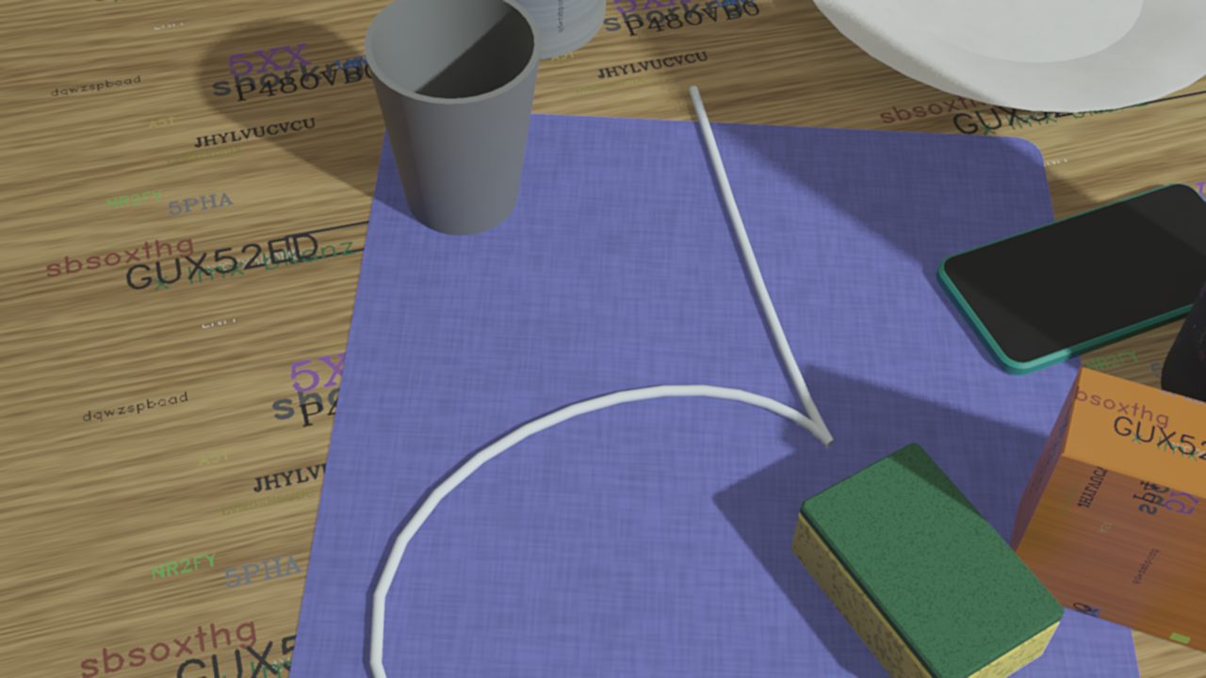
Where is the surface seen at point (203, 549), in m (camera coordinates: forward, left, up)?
(0.618, 0.157, -0.083)

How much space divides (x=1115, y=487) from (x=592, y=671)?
20.1 centimetres

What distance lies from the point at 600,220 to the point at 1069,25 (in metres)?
0.282

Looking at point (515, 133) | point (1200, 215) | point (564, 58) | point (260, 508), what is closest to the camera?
point (260, 508)

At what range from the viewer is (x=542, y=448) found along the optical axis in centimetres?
65.2

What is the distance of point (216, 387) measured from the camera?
2.187 ft

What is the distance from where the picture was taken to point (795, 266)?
28.24 inches

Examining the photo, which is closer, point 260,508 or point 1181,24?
point 260,508

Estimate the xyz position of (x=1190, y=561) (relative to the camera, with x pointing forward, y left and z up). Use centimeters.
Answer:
(56.3, -21.1, -8.0)

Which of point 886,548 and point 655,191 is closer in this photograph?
point 886,548

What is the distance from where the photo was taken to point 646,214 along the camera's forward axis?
0.734 m

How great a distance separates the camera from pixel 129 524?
2.048 feet

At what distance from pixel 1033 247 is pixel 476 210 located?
25.4 centimetres

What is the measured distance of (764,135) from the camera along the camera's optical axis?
76.9cm

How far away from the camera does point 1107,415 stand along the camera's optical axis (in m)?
0.554

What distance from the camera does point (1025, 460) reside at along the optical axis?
65.5 cm

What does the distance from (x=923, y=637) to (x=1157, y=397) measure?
119 millimetres
